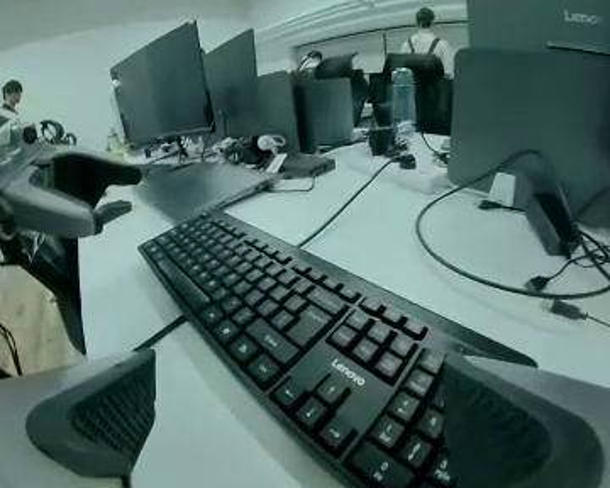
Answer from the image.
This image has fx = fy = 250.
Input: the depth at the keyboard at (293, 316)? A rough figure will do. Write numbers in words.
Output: Two hundred ten millimetres.
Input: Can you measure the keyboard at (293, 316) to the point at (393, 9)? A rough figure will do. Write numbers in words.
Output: Three thousand five hundred seventy-three millimetres.
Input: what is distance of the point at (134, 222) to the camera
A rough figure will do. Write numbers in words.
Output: Four hundred forty-nine millimetres.
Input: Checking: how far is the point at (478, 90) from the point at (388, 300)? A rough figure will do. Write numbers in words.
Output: Three hundred seventy-five millimetres.
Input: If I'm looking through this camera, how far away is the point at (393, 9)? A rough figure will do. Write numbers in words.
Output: Two thousand two hundred thirty-two millimetres.
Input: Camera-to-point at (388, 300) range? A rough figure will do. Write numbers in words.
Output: Two hundred thirteen millimetres.
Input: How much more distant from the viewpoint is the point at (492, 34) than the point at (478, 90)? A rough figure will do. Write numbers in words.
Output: Sixty-three millimetres.
